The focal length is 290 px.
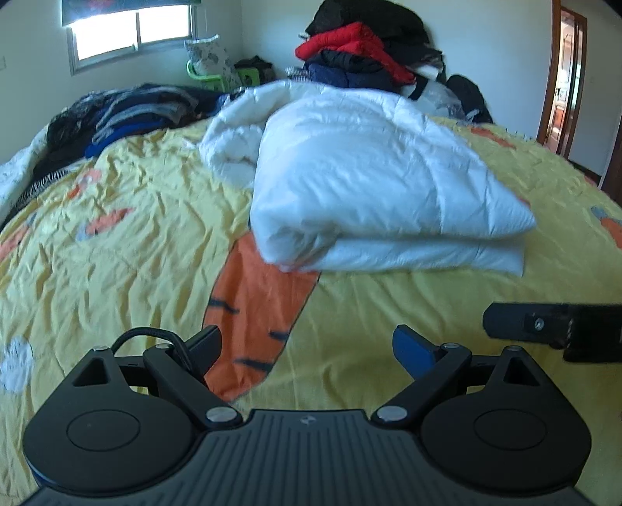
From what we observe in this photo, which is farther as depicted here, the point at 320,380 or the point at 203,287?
the point at 203,287

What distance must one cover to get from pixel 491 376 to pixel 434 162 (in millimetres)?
157

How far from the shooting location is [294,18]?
1.790m

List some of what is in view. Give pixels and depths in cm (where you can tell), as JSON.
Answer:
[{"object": "white puffy jacket", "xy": [366, 187], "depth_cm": 18.4}, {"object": "yellow bedspread", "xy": [117, 241], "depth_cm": 29.0}, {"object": "doorway", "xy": [564, 74]}]

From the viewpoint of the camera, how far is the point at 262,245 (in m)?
0.222

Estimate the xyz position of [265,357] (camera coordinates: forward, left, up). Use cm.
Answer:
(19.0, 2.9, -6.8)

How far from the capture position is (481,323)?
0.650 feet

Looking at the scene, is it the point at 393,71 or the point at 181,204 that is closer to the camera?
the point at 181,204

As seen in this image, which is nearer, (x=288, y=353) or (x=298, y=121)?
(x=288, y=353)

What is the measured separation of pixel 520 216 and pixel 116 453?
0.239 meters

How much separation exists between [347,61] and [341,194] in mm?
1422

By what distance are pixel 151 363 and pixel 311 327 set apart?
0.459 ft

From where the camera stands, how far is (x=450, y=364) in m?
0.080

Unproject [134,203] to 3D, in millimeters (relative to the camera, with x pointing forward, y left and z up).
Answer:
(356, 247, 78)

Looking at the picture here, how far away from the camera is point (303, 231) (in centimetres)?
20.2

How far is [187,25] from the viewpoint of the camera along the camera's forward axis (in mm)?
1655

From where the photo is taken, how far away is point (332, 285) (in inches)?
9.39

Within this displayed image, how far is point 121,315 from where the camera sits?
210 mm
